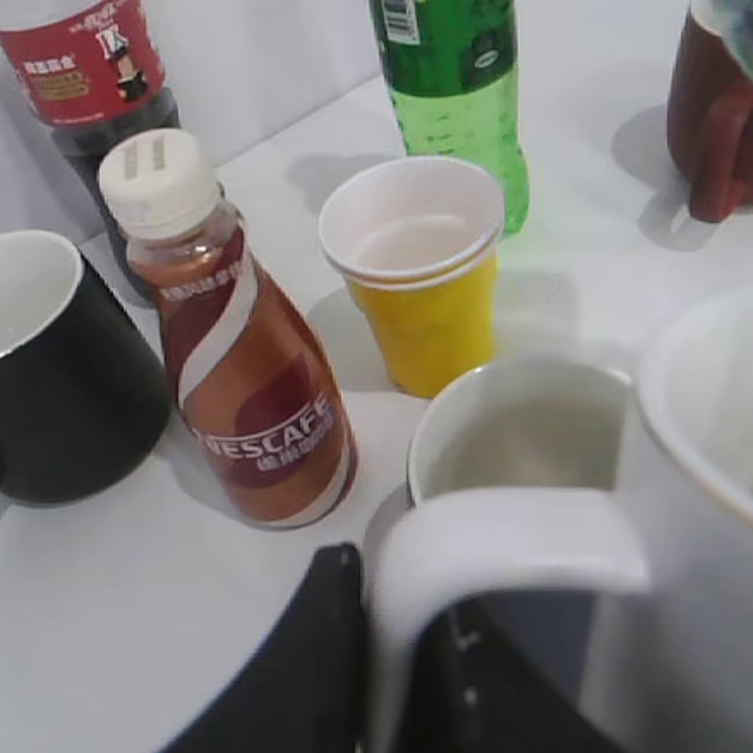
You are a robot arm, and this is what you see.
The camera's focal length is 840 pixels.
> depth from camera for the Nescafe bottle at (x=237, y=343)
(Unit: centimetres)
27.2 centimetres
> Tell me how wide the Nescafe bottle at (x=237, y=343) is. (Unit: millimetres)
45 millimetres
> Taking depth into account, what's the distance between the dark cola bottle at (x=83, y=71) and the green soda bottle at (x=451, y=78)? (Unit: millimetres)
150 millimetres
